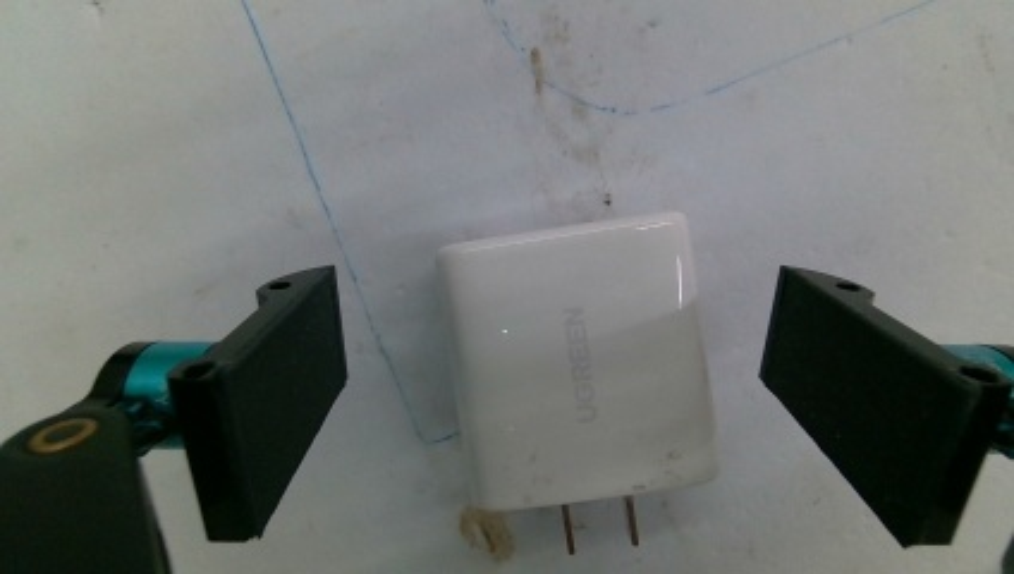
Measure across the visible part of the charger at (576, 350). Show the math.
True size ≈ 4.8 cm
Opposite edges: (560, 227), (597, 497)
Apparent size = √((597 - 560)² + (497 - 227)²) = 273 px
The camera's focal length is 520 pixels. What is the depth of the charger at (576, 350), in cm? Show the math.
Distance from the camera = focal length × true size / apparent size = 520 × 4.8 / 273 = 9.1 cm
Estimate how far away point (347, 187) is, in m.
0.119
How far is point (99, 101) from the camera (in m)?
0.121
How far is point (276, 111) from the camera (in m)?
0.120
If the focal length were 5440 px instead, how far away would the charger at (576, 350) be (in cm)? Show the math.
Distance from the camera = focal length × true size / apparent size = 5440 × 4.8 / 273 = 95.6 cm
